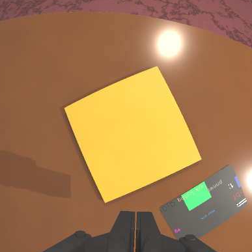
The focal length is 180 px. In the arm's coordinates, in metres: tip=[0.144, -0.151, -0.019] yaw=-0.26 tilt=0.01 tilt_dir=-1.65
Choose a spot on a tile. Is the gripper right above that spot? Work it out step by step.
Tile: pixel (131, 134)
Where the gripper would land: (136, 200)
Error right in the image ≈ -0.007 m
Error up in the image ≈ 0.063 m
Image right, in the arm's axes = (cos(yaw), sin(yaw)) = (cos(-0.26), sin(-0.26)) = (0.966, -0.257)
Image up, in the arm's axes = (-sin(yaw), cos(yaw)) = (0.257, 0.966)
Move = error right * image right + error up * image up = -0.007 * (0.966, -0.257) + 0.063 * (0.257, 0.966) = (0.009, 0.063) m
New position = tip + move = (0.144, -0.151) + (0.009, 0.063) = (0.153, -0.088) m
Distance to move = sqrt(0.009^2 + 0.063^2) = 0.064 m
Lined up (within 0.02 m)? 0.064 >= 0.02, so no
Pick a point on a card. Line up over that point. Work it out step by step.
Card: pixel (205, 204)
Where the gripper would land: (136, 200)
Error right in the image ≈ 0.070 m
Error up in the image ≈ -0.004 m
Image right, in the arm's axes = (cos(yaw), sin(yaw)) = (cos(-0.26), sin(-0.26)) = (0.966, -0.257)
Image up, in the arm's axes = (-sin(yaw), cos(yaw)) = (0.257, 0.966)
Move = error right * image right + error up * image up = 0.070 * (0.966, -0.257) + (-0.004) * (0.257, 0.966) = (0.067, -0.022) m
New position = tip + move = (0.144, -0.151) + (0.067, -0.022) = (0.211, -0.173) m
Distance to move = sqrt(0.067^2 + (-0.022)^2) = 0.071 m
Lined up before the move (within 0.02 m)? 0.071 >= 0.02, so no
